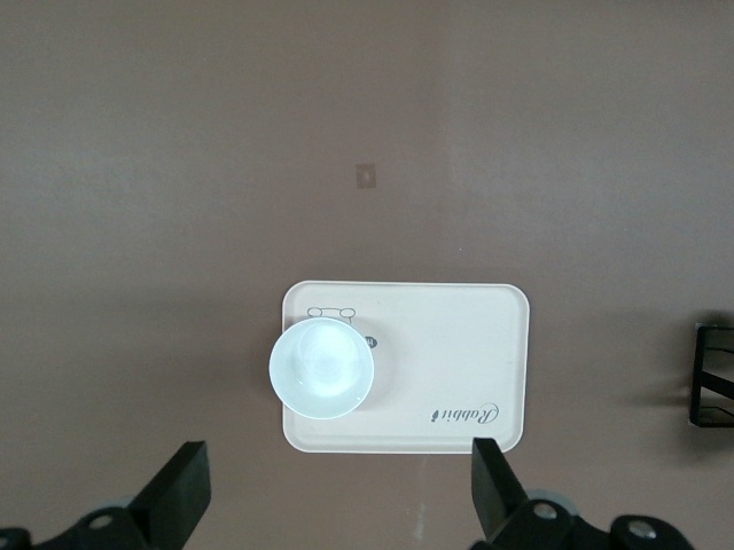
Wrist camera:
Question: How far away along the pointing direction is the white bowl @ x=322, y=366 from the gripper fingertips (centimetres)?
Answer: Approximately 37.9 centimetres.

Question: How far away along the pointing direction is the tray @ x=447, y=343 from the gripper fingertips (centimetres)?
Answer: Approximately 39.6 centimetres.

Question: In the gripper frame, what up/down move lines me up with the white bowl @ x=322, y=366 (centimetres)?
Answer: Down 7.7 centimetres.

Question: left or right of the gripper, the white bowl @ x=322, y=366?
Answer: Left.

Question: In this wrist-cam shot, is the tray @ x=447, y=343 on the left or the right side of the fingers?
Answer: Right.

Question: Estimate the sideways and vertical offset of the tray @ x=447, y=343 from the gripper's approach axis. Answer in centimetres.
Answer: Right 10.7 centimetres / down 5.3 centimetres.

